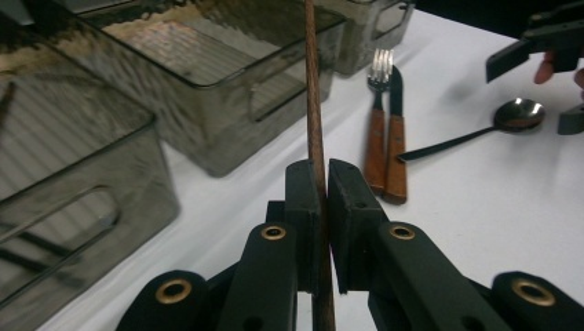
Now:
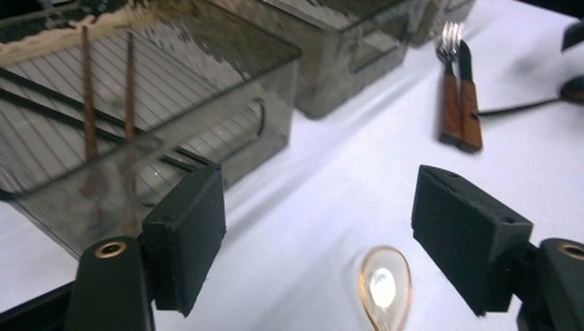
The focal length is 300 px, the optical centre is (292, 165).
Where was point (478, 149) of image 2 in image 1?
[403, 200]
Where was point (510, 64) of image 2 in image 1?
[445, 91]
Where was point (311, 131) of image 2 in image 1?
[211, 193]
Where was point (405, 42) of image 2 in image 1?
[329, 74]
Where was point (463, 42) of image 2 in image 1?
[396, 69]
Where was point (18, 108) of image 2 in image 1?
out of view
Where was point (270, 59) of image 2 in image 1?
[136, 122]
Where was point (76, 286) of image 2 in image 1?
on the gripper
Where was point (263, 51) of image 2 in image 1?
[128, 113]
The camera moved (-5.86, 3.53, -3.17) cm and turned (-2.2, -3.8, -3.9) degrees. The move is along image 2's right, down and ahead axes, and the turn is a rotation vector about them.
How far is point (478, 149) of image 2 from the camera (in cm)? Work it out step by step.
Match in image 1: (403, 200)
Lens distortion: small
With the camera's turn undone = (403, 200) rotated by (2.2, 3.8, 3.9) degrees = (423, 197)
Disparity in x = 423 - 478 = -55 px
Pixels from centre = 423 - 292 = 131 px
Depth = (focal length * move right - pixels from centre * move ahead) / disparity = (300 * (-5.86) - 131 * (-3.17)) / (-55) = (-1758 - (-415.27)) / (-55) = -1342.73 / (-55) = 24.4 cm
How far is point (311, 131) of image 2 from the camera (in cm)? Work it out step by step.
Match in image 1: (211, 193)
Lens distortion: small
With the camera's turn undone = (211, 193) rotated by (2.2, 3.8, 3.9) degrees = (231, 176)
Disparity in x = 231 - 311 = -80 px
Pixels from centre = 231 - 292 = -61 px
Depth = (focal length * move right - pixels from centre * move ahead) / disparity = (300 * (-5.86) - (-61) * (-3.17)) / (-80) = (-1758 - 193.37) / (-80) = -1951.37 / (-80) = 24.4 cm
